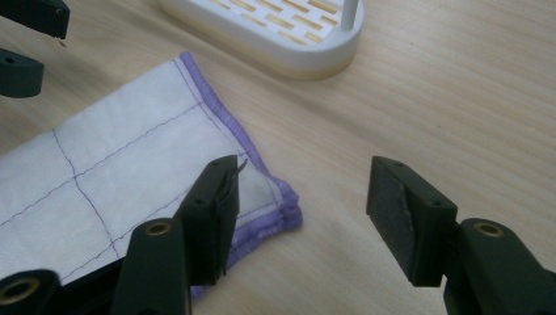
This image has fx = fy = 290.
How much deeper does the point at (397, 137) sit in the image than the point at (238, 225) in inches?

1.0in

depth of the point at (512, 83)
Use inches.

6.9in

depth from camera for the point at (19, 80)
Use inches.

5.4in

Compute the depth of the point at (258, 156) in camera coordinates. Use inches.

6.3in

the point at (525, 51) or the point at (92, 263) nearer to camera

the point at (92, 263)

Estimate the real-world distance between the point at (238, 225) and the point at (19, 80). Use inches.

5.0in

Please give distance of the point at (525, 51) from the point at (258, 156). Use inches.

7.3in

